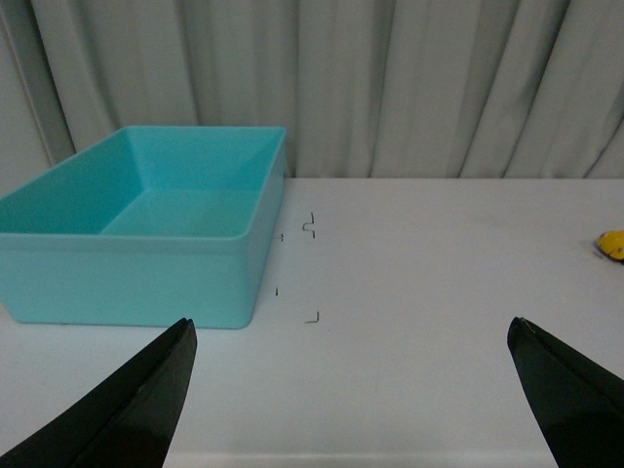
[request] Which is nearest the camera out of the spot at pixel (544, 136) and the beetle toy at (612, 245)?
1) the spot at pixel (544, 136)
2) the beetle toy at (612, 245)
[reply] 2
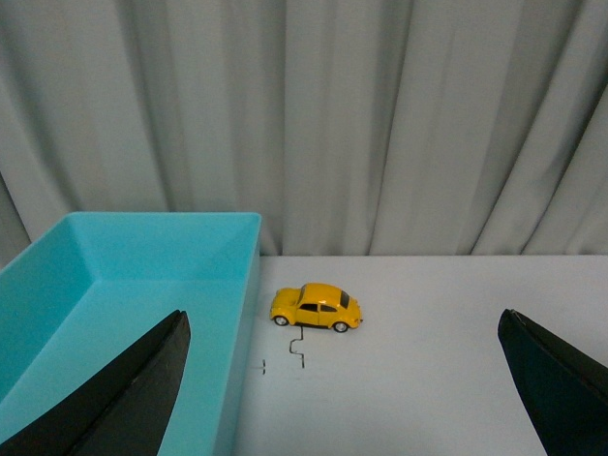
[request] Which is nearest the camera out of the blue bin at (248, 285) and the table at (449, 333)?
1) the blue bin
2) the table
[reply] 1
